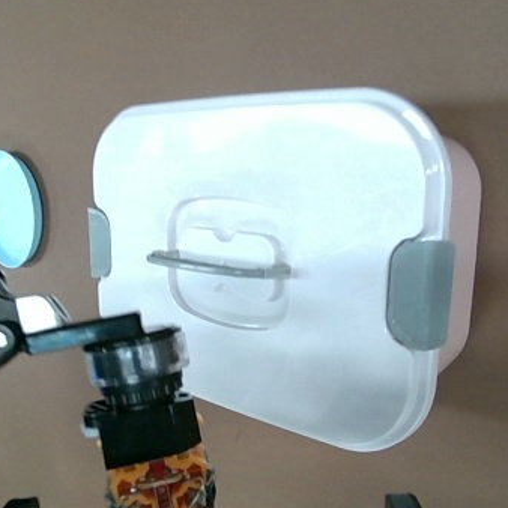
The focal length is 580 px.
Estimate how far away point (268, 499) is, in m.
0.68
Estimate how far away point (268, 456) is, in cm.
66.2
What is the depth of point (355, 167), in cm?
35.8
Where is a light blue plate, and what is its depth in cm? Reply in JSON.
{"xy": [9, 194], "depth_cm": 91.7}
